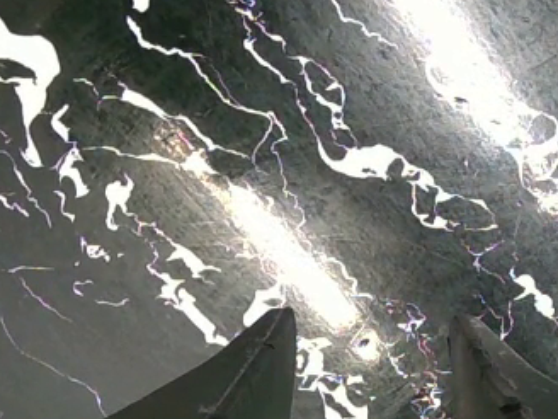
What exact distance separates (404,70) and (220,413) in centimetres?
21.1

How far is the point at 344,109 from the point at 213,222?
0.072 meters

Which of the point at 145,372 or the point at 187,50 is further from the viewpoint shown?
the point at 145,372

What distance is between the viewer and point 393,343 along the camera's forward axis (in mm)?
308

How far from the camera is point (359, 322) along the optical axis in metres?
0.304

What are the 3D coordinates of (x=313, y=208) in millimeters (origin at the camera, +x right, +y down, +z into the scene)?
(16, 0, 287)

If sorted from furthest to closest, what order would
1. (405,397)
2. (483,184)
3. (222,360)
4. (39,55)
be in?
(405,397), (483,184), (39,55), (222,360)

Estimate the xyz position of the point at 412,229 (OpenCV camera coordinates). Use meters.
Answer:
(0.060, 0.009, 0.292)

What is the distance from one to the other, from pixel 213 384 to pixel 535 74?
0.226m

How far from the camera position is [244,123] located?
0.276 meters

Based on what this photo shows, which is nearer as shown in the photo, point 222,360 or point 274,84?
point 222,360

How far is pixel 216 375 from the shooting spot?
10.5 cm

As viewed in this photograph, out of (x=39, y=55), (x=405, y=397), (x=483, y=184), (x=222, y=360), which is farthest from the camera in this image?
(x=405, y=397)

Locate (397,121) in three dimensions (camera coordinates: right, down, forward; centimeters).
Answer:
(5.0, -3.7, 27.8)

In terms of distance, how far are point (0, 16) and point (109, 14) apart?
0.038 m

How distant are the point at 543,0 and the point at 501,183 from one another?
0.078 metres

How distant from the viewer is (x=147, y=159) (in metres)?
0.279

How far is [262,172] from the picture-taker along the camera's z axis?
0.282m

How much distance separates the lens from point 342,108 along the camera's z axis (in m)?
0.276

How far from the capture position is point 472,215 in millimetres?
291

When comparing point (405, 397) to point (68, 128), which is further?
point (405, 397)

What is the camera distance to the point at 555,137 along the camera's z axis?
0.282 m
